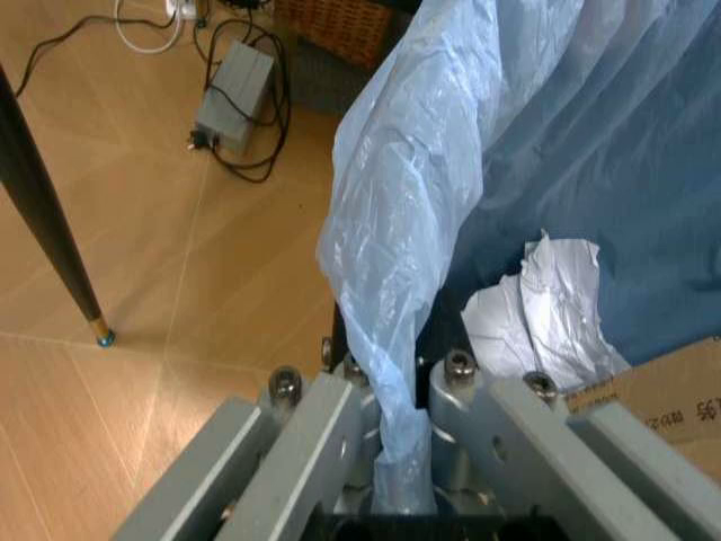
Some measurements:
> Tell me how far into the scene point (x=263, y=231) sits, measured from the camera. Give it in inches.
37.3 inches.
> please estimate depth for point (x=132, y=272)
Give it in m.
0.859 metres.
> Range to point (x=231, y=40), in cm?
114.1 centimetres.
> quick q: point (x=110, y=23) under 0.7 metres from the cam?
No.
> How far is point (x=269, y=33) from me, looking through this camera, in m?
1.178 metres.
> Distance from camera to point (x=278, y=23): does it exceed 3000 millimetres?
No.
